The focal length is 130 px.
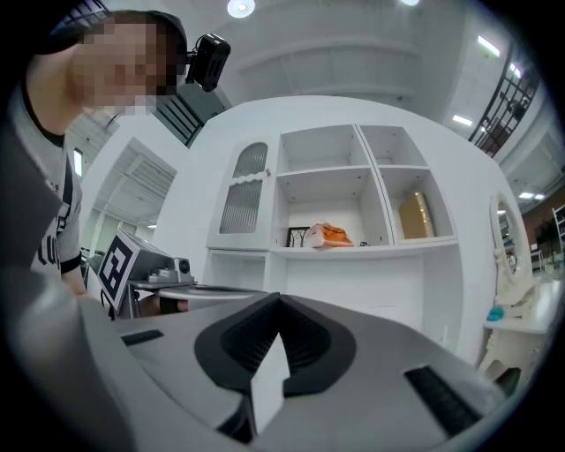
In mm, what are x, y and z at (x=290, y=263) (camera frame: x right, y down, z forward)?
(32, 184, 620)

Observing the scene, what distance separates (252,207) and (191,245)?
705 millimetres

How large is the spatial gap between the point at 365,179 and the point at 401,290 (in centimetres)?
50.5

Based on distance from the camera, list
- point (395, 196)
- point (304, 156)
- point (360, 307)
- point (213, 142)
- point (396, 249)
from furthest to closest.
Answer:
point (213, 142) → point (304, 156) → point (395, 196) → point (360, 307) → point (396, 249)

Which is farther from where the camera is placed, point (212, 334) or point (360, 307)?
point (360, 307)

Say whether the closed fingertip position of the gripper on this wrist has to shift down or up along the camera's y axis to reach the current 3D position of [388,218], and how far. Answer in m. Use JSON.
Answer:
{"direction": "up", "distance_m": 0.073}

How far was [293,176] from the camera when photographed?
52.2cm

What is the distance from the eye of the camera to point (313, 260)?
0.59 meters

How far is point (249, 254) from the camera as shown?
1.476ft

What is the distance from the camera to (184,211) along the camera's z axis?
1.05 m

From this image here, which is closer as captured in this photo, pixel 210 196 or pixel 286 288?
pixel 286 288

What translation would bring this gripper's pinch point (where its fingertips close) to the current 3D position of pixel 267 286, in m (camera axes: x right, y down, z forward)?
(-0.046, 0.148, 0.303)

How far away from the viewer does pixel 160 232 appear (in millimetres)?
1101

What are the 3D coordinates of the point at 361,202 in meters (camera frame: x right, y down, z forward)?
(0.373, -0.106, 0.579)

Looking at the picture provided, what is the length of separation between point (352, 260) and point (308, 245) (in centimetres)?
28.0

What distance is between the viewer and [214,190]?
3.260 feet

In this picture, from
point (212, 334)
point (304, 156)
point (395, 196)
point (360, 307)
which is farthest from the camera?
point (304, 156)

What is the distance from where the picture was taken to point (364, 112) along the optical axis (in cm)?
80.9

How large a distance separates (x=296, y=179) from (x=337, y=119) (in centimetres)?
81.7

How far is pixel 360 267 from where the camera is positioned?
0.52 m

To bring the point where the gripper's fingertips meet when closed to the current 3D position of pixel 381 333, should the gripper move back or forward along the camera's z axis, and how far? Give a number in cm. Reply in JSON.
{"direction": "back", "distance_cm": 6.4}

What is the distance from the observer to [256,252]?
44.5 centimetres

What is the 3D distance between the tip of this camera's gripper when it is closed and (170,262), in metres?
0.13

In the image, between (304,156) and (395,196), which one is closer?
(395,196)

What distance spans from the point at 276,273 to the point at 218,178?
95.7cm

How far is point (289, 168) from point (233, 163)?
0.32m

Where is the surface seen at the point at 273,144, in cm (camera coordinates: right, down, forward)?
(-5.0, -40.2, 60.5)
